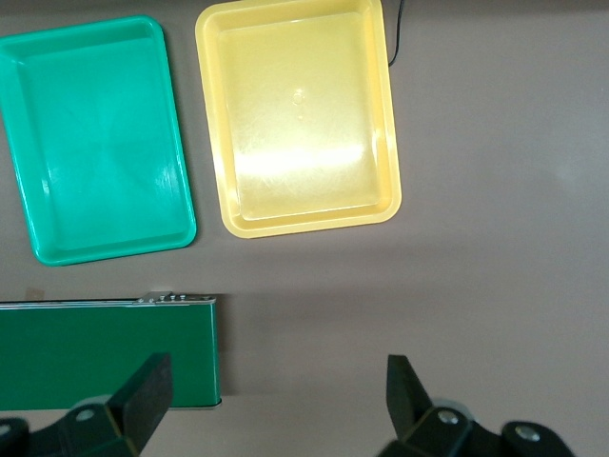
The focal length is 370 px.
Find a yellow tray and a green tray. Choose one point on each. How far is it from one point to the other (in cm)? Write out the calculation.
Yellow tray: at (295, 73), depth: about 54.3 cm
Green tray: at (88, 104), depth: about 55.1 cm
Gap in the image plane: about 31.6 cm
Depth gap = 55.1 - 54.3 = 0.8 cm
Straight-line distance = sqrt(gap in the image plane^2 + depth gap^2) = sqrt(31.6^2 + 0.8^2) = 31.6 cm
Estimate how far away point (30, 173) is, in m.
0.55
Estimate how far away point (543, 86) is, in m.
0.54
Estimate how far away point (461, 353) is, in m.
0.58
